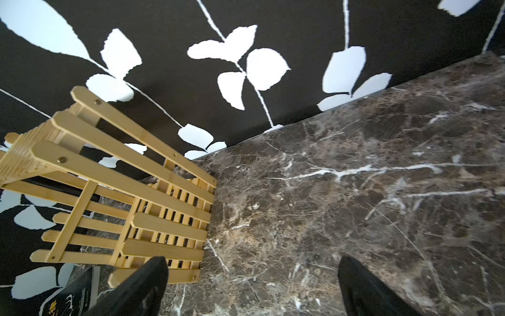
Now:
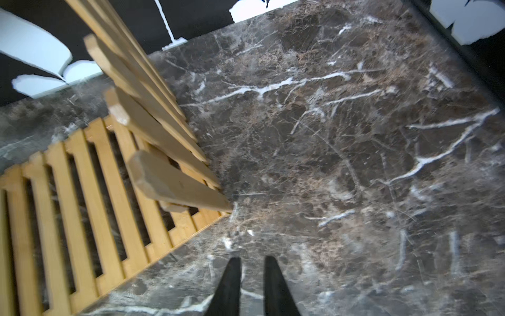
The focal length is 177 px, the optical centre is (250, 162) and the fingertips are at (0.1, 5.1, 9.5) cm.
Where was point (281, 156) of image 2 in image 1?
[354, 239]
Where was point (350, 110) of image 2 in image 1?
[438, 207]
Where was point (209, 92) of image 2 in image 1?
[295, 170]
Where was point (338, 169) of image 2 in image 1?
[417, 268]
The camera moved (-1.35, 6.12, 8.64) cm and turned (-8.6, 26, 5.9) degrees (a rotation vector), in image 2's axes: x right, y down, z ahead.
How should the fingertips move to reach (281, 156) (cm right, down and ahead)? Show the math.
In image 1: (354, 239)
Lens distortion: small, but non-square pixels can throw off triangulation
Estimated depth ≈ 24.2 cm
Right of the camera = (x - centre x) × depth / focal length = (281 - 250) × 24.2 / 177 = 4.2 cm
Down from the camera = (y - centre y) × depth / focal length = (156 - 162) × 24.2 / 177 = -0.8 cm
From the fingertips = (right, down, depth) - fingertips = (4.2, -0.8, 24.2) - (0.1, 5.1, 9.5) = (4.1, -5.9, 14.7) cm
Between the fingers? no
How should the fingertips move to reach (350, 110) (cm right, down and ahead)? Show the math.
In image 1: (438, 207)
Lens distortion: small, but non-square pixels can throw off triangulation
Estimated depth ≈ 25.2 cm
Right of the camera ≈ 14.3 cm
Down from the camera ≈ -6.8 cm
From the fingertips = (right, down, depth) - fingertips = (14.3, -6.8, 25.2) - (0.1, 5.1, 9.5) = (14.2, -11.9, 15.7) cm
Between the fingers? no
